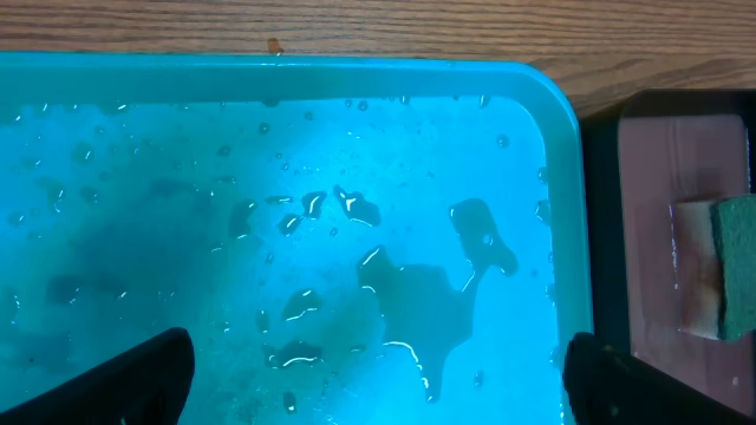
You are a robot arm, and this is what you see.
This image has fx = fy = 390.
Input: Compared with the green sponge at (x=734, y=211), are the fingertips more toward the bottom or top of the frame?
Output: bottom
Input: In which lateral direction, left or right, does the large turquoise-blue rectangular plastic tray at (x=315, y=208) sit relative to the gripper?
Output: left
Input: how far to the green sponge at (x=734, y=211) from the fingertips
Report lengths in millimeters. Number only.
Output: 274
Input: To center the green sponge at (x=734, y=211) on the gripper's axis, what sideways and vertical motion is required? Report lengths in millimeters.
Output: 228 to the right, 34 down
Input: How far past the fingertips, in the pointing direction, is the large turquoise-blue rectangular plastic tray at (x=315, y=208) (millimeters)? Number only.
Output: 100
